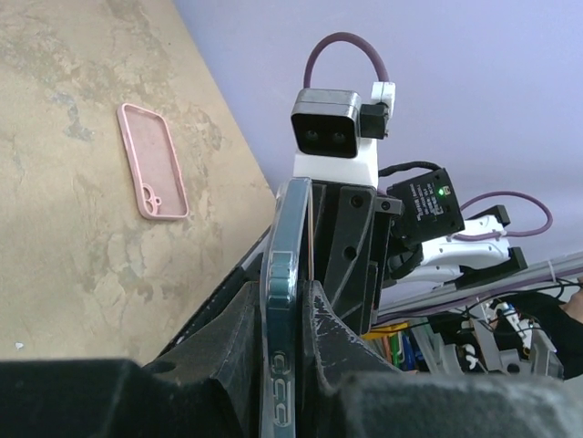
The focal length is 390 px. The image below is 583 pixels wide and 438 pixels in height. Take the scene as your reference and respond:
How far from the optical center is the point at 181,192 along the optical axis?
1.746ft

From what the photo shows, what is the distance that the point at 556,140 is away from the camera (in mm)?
626

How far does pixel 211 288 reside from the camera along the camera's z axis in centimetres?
53.4

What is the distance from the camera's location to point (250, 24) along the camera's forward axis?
2.305ft

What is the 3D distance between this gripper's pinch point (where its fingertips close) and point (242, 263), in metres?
0.475

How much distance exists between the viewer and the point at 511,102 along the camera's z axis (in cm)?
62.4

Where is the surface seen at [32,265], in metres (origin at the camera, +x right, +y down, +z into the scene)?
(-0.223, 0.040, 0.342)

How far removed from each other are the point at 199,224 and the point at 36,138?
0.734 ft

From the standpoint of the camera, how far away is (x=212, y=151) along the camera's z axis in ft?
2.119

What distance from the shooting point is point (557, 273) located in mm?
682

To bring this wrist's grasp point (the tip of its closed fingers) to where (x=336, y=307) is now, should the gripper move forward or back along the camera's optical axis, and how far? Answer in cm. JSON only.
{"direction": "forward", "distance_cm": 9.1}

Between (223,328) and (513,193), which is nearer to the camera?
(223,328)

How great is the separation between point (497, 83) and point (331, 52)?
0.920ft

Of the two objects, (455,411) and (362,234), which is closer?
(455,411)

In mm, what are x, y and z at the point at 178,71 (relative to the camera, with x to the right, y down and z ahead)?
(-182, -237, 636)

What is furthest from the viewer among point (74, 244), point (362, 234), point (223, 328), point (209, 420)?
point (74, 244)

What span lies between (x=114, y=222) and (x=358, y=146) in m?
0.300

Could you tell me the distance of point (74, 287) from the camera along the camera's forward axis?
1.205ft

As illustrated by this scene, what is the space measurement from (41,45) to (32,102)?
0.078 metres

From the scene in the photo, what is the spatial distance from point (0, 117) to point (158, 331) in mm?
257

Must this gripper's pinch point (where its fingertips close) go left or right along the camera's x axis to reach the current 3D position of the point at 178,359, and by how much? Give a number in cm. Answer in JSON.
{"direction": "left", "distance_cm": 1.9}

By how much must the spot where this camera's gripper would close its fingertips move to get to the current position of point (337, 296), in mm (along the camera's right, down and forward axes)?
(30, 19, 81)

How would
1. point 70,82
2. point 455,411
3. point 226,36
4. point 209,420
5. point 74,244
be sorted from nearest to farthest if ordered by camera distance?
point 455,411 → point 209,420 → point 74,244 → point 70,82 → point 226,36

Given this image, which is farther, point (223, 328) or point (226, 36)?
point (226, 36)

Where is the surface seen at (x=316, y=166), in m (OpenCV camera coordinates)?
(0.017, -0.036, 0.266)

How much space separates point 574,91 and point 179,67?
0.627 metres

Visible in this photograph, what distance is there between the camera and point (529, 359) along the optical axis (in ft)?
2.417
